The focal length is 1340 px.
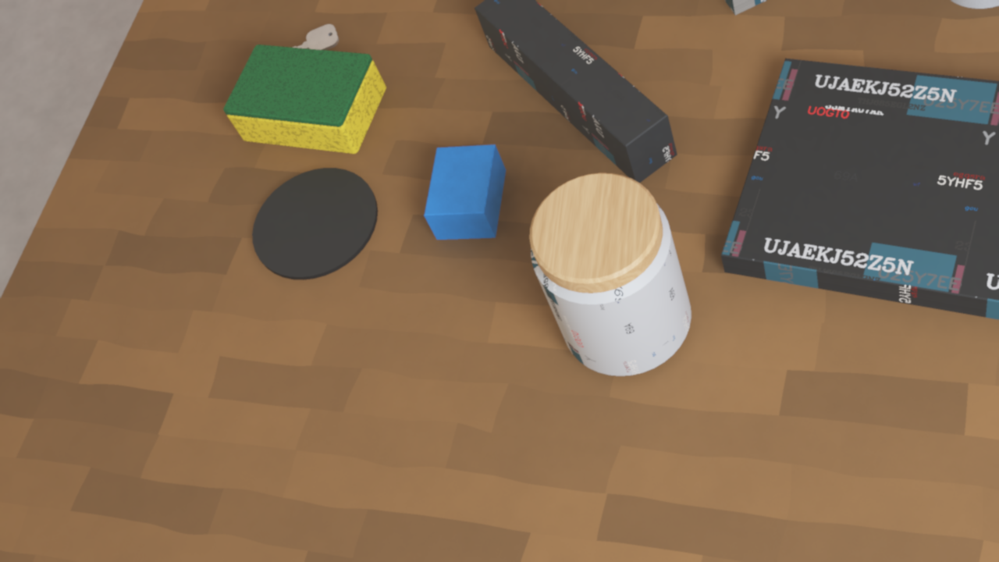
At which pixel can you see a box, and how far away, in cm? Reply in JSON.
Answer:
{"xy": [580, 85], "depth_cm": 94.5}

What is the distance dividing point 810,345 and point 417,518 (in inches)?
10.70

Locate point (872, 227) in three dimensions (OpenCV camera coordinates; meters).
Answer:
(0.238, -0.034, 0.852)

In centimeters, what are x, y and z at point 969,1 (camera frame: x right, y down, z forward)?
(33.3, -19.8, 94.7)

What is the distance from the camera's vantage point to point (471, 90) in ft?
3.384

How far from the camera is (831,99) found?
35.94 inches

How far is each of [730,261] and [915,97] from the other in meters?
0.171

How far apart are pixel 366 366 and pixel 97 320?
228 mm

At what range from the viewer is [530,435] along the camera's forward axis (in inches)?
33.93

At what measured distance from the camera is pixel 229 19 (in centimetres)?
114.6

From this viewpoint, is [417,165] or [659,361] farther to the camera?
[417,165]

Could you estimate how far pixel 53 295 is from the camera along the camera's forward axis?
3.381ft

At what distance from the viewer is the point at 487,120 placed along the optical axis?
1.012 meters

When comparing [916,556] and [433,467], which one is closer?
[916,556]

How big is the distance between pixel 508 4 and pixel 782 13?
0.204 metres

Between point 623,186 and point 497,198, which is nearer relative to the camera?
point 623,186

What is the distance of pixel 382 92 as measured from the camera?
41.27 inches

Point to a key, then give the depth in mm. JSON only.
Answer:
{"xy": [321, 38], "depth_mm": 1100}

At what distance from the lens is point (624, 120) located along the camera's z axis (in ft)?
3.012
